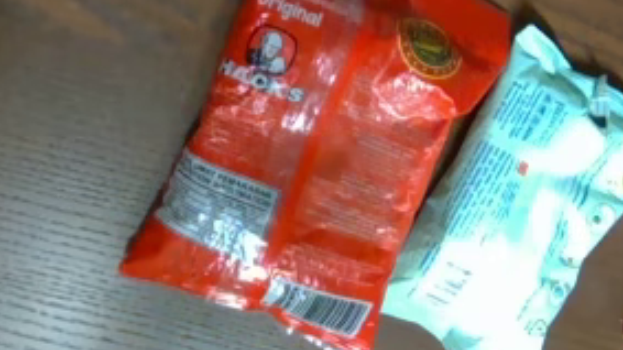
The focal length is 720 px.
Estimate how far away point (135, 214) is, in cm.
30.2
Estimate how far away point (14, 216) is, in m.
0.299
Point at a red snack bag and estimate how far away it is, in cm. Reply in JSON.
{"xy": [366, 51], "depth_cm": 26.0}
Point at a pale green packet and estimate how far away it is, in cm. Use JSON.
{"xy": [562, 159], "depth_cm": 28.4}
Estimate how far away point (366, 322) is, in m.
0.291
